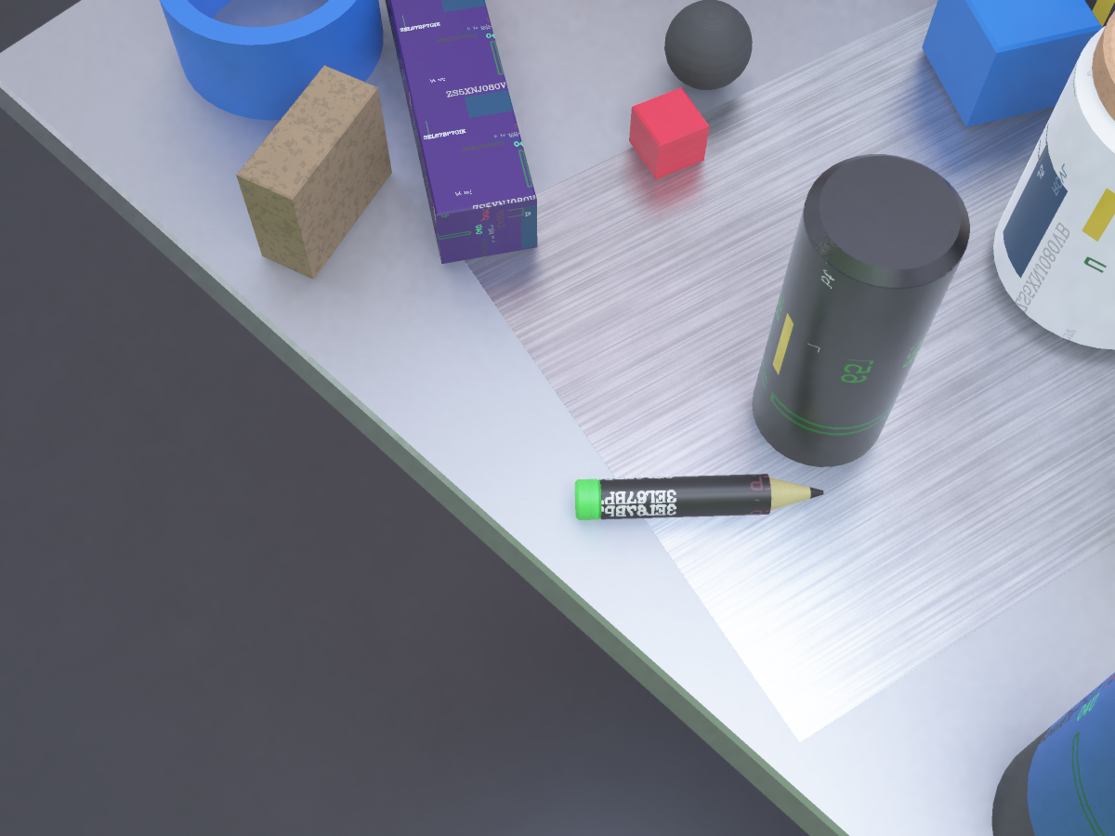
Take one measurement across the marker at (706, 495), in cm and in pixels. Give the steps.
Physical span ≈ 9.6 cm
Edge pixels: (575, 499), (824, 492)
Span in the image = √((824 − 575)² + (499 − 492)²) = 249 px
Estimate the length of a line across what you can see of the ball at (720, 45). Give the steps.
Physical span ≈ 3.9 cm
Edge pixels: (664, 45), (752, 45)
Span in the image = 752 − 664 = 88 px
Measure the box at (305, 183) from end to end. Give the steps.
Physical span ≈ 8.4 cm
Edge pixels: (259, 248), (377, 87)
Span in the image = √((377 − 259)² + (248 − 87)²) = 200 px
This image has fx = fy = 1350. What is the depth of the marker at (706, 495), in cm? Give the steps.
Depth = focal length × physical span ÷ span in the image = 1350 × 9.6 ÷ 249 = 52.0 cm
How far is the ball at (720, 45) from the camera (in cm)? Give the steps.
Depth = focal length × physical span ÷ span in the image = 1350 × 3.9 ÷ 88 = 59.8 cm
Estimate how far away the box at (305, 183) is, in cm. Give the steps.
Depth = focal length × physical span ÷ span in the image = 1350 × 8.4 ÷ 200 = 56.7 cm
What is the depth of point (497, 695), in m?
1.406
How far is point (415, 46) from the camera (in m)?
0.593
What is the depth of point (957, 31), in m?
0.603
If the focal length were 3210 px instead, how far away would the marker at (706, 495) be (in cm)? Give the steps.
Depth = focal length × physical span ÷ span in the image = 3210 × 9.6 ÷ 249 = 123.8 cm
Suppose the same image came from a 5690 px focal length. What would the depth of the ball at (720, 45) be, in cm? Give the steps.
Depth = focal length × physical span ÷ span in the image = 5690 × 3.9 ÷ 88 = 252.2 cm
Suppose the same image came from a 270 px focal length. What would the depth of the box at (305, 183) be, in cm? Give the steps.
Depth = focal length × physical span ÷ span in the image = 270 × 8.4 ÷ 200 = 11.3 cm
